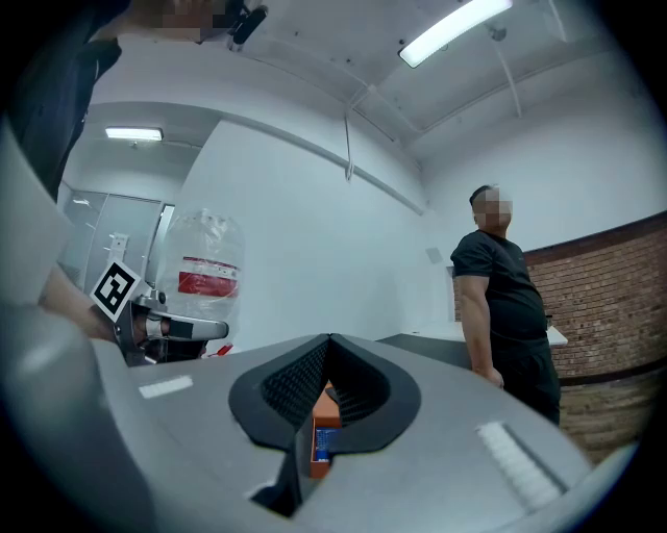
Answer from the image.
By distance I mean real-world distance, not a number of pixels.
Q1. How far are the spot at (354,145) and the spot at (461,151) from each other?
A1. approx. 57.5 inches

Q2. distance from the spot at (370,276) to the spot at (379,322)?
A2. approx. 13.6 inches

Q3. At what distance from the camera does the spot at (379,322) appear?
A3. approx. 42.5 inches

